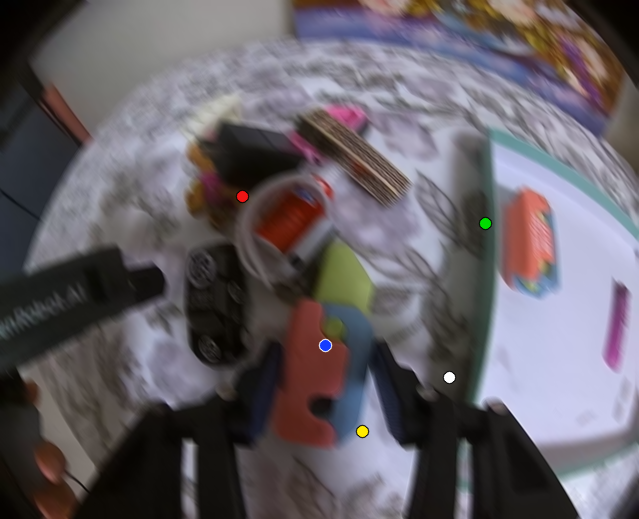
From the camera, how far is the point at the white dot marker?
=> 4.5 inches
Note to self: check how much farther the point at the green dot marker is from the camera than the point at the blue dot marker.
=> 0.8 inches
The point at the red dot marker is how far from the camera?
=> 5.5 inches
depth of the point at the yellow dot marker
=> 4.4 inches
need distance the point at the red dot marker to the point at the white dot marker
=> 6.3 inches
